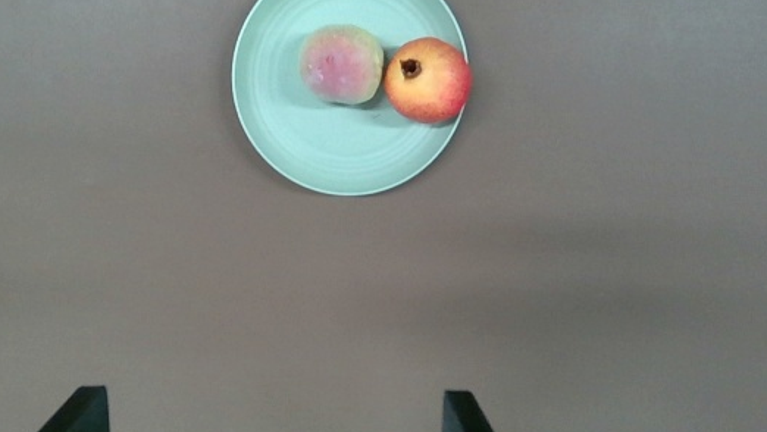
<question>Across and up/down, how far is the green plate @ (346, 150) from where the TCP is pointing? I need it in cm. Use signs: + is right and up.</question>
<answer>(+4.3, +5.8)</answer>
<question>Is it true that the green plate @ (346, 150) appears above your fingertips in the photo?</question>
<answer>Yes</answer>
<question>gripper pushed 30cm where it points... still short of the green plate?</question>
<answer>Yes</answer>
